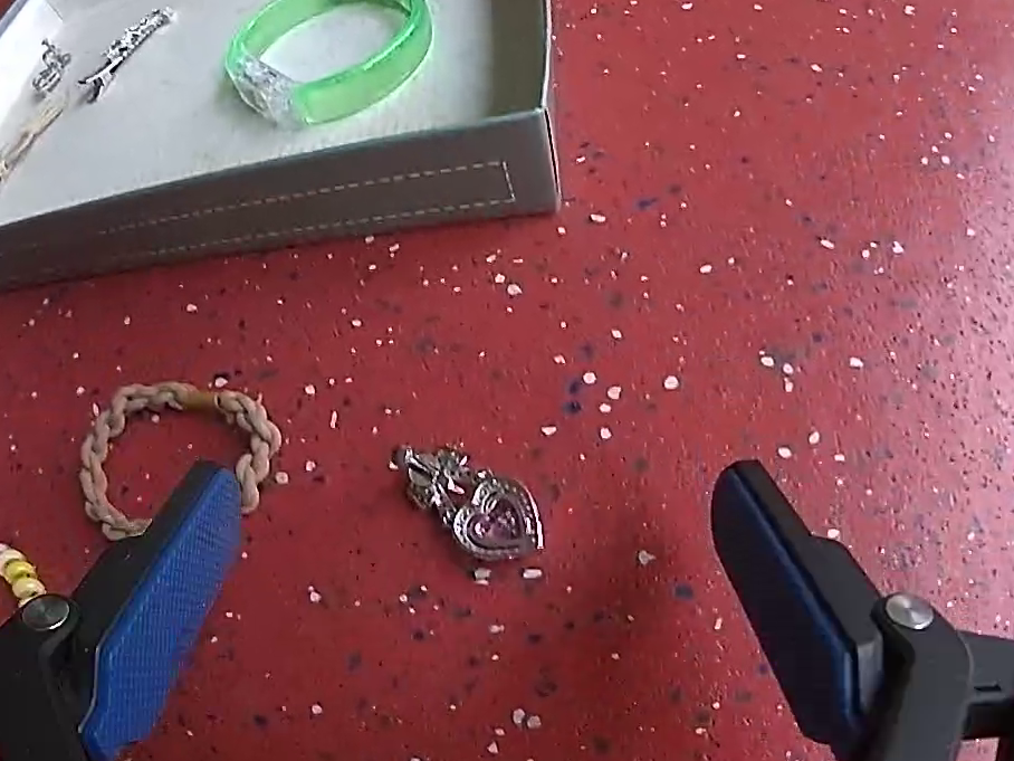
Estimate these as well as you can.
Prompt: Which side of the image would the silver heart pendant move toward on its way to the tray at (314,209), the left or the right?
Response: Left.

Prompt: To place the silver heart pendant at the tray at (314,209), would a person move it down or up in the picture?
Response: Up.

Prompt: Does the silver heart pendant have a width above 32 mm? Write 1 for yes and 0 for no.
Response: 0

